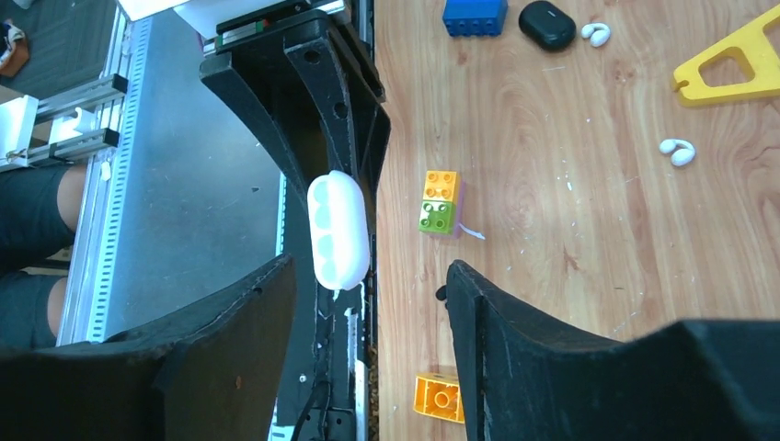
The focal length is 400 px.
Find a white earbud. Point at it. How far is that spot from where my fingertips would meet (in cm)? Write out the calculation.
Where the fingertips would meet: at (370, 266), depth ≈ 14.9 cm
White earbud: at (683, 155), depth ≈ 34.3 cm
Forward = object depth - fingertip depth = 34.3 - 14.9 = 19.4 cm
Right of the fingertips ≈ 26.8 cm
Down from the fingertips ≈ -7.3 cm
Distance = √(forward² + right² + down²) = √(19.4² + 26.8² + (-7.3)²) = 33.9 cm
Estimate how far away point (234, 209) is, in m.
0.563
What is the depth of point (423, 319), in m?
0.420
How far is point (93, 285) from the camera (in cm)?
66.1
